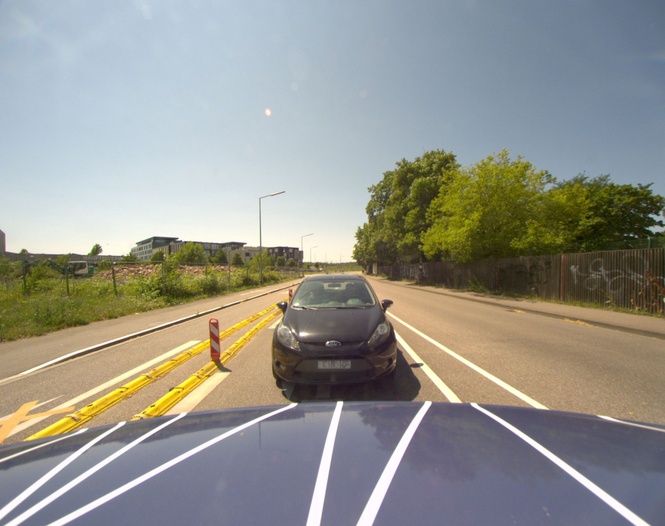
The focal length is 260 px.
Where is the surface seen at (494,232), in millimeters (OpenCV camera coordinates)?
(10185, -1911, 16035)

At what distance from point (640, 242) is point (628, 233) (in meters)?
8.18

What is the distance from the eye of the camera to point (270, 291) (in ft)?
67.4

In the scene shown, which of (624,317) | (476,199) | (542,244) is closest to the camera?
(624,317)

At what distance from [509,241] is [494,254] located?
1.66 meters

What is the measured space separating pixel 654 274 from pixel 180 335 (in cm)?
1401

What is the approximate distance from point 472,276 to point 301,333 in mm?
16764

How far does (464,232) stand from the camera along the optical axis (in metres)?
13.3

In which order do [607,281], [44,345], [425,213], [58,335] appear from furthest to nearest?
[425,213] → [607,281] → [58,335] → [44,345]

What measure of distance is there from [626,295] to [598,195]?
52714mm

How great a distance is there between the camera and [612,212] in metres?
42.7

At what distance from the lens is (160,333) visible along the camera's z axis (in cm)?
732

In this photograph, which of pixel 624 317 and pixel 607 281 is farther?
pixel 607 281

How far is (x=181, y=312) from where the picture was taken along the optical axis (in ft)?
34.5

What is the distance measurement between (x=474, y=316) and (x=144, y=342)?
10.2 metres

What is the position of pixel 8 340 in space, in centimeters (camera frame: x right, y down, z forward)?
(-739, 178, 615)

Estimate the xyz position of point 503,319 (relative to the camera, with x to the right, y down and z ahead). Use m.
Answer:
(5.85, 1.93, 8.61)

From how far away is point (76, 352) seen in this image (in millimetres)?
5622

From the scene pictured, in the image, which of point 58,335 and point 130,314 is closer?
point 58,335

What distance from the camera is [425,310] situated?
33.9 feet

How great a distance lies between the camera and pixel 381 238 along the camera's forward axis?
26.3m

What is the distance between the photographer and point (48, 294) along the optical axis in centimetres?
1471

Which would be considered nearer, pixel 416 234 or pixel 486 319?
pixel 486 319
